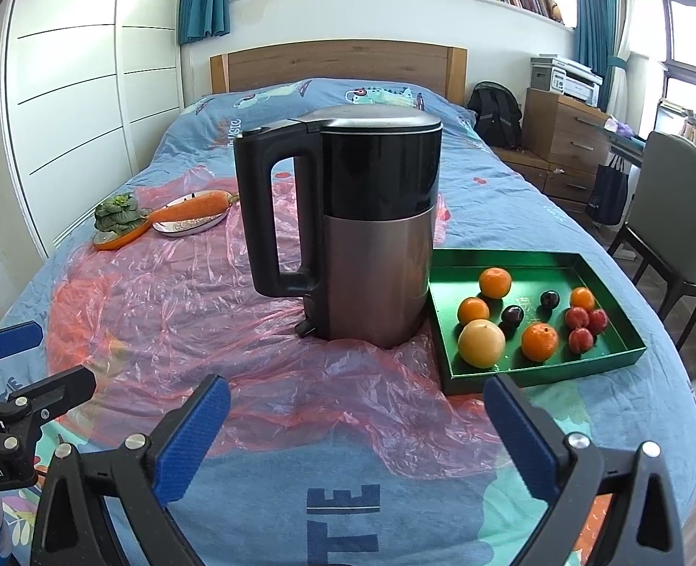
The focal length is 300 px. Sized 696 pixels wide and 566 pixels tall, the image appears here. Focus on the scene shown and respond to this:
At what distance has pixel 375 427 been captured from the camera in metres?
0.239

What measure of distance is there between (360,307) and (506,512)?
0.239 meters

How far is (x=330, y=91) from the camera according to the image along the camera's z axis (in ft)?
3.806

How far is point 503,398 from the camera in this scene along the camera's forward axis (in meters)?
0.088

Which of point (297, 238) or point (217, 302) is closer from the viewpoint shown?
point (217, 302)

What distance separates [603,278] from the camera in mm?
393

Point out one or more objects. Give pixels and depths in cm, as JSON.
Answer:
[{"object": "kettle", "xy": [365, 232], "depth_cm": 24.5}, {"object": "green tray", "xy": [538, 374], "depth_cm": 25.5}]

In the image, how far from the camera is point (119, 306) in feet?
1.214

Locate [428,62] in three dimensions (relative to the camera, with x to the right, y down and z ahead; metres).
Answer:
(0.453, -1.283, 1.375)

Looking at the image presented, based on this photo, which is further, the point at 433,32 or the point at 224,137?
the point at 433,32

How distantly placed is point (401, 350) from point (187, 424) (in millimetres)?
262

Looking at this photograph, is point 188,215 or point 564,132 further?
point 564,132

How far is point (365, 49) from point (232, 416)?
1848mm

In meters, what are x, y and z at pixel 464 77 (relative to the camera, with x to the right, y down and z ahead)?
(0.673, -1.215, 1.393)

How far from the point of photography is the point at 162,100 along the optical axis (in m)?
1.349

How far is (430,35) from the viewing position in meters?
1.296

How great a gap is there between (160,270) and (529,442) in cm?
52.6

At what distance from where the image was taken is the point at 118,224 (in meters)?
0.524
